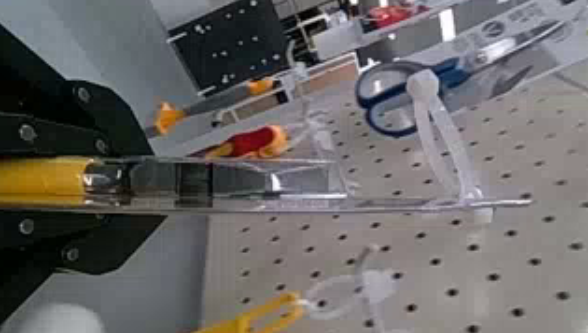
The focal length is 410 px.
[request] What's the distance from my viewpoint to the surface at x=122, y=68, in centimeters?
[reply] 301.8 cm, roughly.
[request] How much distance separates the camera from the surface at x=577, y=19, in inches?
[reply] Looks like 11.9 in.
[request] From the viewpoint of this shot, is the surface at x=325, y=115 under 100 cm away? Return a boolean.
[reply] true
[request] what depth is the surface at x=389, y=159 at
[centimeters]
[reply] The depth is 39.5 cm.
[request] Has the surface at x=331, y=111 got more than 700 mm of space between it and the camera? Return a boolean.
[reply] false
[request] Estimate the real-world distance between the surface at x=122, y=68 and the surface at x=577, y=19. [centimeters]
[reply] Roughly 312.0 cm in a straight line.
